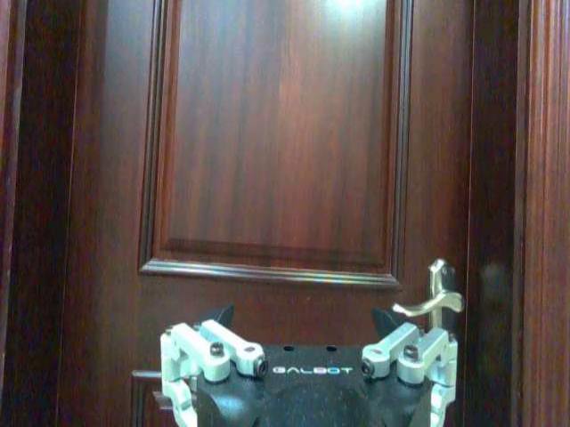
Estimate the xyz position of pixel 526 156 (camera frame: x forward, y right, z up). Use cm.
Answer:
(40.3, 33.2, 6.5)

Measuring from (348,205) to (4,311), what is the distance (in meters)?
0.494

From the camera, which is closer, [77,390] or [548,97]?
[548,97]

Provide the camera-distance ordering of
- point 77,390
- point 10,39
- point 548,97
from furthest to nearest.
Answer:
1. point 77,390
2. point 548,97
3. point 10,39

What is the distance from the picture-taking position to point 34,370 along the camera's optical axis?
41.1 cm

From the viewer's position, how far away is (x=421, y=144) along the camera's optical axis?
50.3 cm

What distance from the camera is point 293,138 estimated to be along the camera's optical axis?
0.493 metres

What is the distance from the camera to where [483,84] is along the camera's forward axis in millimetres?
480

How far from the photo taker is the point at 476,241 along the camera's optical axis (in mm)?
476

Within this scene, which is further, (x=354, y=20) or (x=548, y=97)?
(x=354, y=20)

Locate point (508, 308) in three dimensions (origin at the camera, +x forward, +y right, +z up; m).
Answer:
(0.412, 0.314, -0.097)

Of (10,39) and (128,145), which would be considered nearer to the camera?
(10,39)

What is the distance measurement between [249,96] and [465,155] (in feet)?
1.257

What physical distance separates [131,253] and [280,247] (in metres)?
0.245

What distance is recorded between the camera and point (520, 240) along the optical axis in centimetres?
40.3

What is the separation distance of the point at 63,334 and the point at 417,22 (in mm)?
711

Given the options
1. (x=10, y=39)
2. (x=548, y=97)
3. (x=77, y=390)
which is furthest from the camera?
(x=77, y=390)

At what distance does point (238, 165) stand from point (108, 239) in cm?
23.0

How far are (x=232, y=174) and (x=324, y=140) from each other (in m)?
0.162

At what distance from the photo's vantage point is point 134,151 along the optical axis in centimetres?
47.6

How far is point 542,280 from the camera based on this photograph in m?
0.389

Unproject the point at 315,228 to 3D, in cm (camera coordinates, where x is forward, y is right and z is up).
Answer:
(49.0, 4.4, -1.3)

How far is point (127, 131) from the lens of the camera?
0.476m
